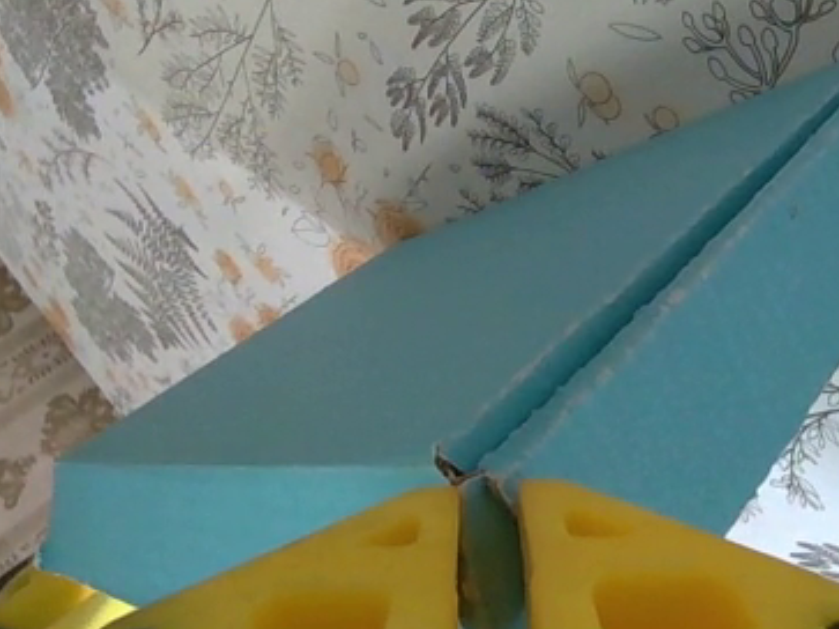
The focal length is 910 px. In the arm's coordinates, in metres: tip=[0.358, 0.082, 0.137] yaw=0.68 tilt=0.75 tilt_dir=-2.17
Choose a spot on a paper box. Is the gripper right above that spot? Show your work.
Paper box: at (431, 368)
Going straight down, the gripper lands at: (645, 366)
Offset right in the picture ≈ -0.028 m
Offset up in the picture ≈ -0.013 m
Picture right, in the arm's axes = (cos(yaw), sin(yaw)) = (cos(0.68), sin(0.68)) = (0.778, 0.629)
Picture up, in the arm's axes = (-sin(yaw), cos(yaw)) = (-0.629, 0.778)
Move = offset right × picture right + offset up × picture up = -0.028 × (0.778, 0.629) + (-0.013) × (-0.629, 0.778) = (-0.014, -0.028) m
New position = tip + move = (0.358, 0.082) + (-0.014, -0.028) = (0.344, 0.054) m
Length of the move = √((-0.014)² + (-0.028)²) = 0.031 m
Lined up (within 0.02 m)? 0.031 ≥ 0.02, so no
